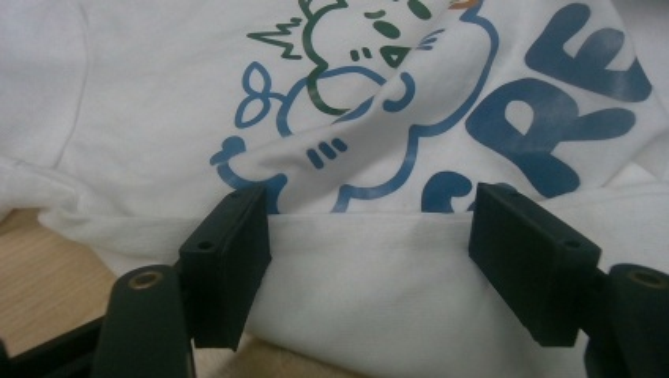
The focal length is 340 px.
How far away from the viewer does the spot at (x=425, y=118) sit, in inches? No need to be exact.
About 5 in.
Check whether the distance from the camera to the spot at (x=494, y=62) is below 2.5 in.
No.
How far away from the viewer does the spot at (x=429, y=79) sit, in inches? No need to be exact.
About 5 in.
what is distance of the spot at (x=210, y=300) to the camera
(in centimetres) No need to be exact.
About 7 cm.
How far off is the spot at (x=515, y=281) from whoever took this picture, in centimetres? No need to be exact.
About 8 cm.
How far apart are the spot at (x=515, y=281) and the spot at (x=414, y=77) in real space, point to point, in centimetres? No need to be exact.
About 7 cm.
